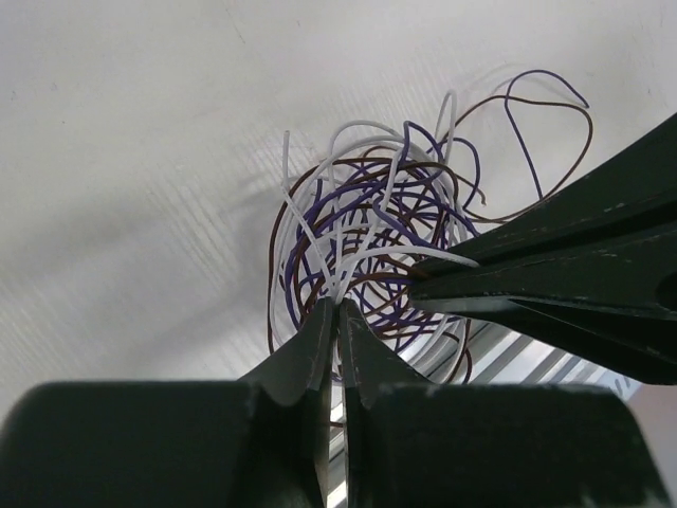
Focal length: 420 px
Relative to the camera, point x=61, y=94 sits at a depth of 187mm.
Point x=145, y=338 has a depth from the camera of 203mm.
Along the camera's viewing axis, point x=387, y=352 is 93mm out.
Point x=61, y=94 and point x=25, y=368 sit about 126mm from each other.
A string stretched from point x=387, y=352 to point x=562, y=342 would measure 58mm.
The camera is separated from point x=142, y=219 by 201mm.
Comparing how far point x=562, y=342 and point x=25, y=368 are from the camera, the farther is point x=25, y=368.
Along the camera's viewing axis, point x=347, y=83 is 238mm out.
